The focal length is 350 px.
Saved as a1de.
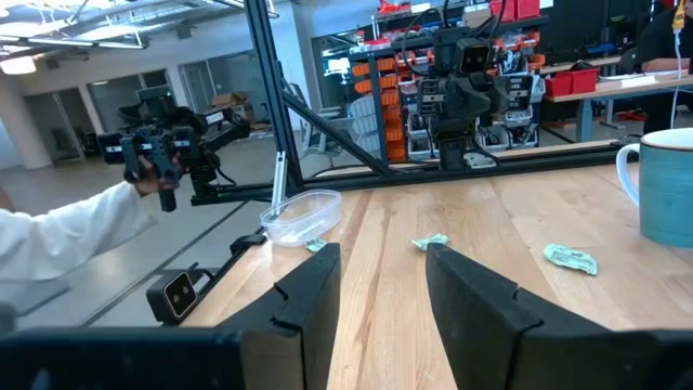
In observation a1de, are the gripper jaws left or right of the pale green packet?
left

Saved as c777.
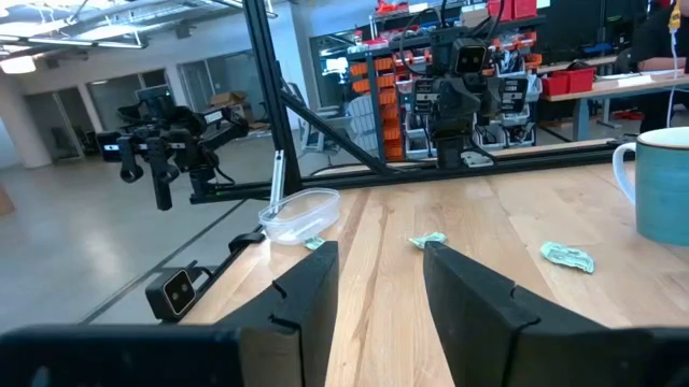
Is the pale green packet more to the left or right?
right

